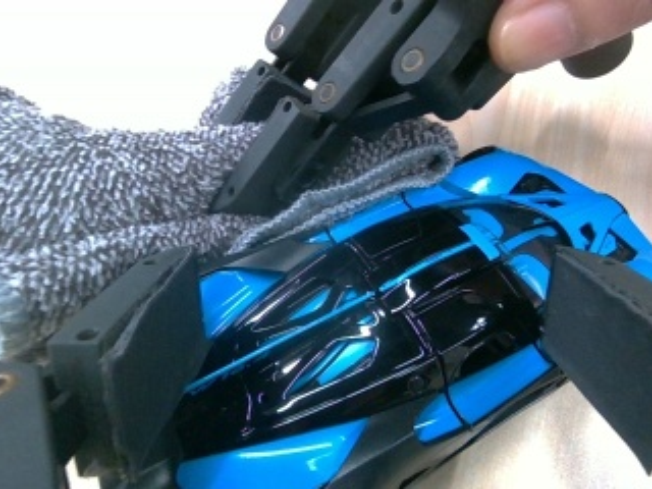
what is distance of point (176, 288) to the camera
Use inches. It's roughly 3 inches from the lens.
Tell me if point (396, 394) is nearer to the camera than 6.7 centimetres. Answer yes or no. No
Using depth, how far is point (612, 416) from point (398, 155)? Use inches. ~3 inches
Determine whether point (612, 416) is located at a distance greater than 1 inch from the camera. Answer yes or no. Yes
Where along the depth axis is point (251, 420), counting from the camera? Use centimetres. About 9 centimetres.
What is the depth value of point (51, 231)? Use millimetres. 98 millimetres or so.
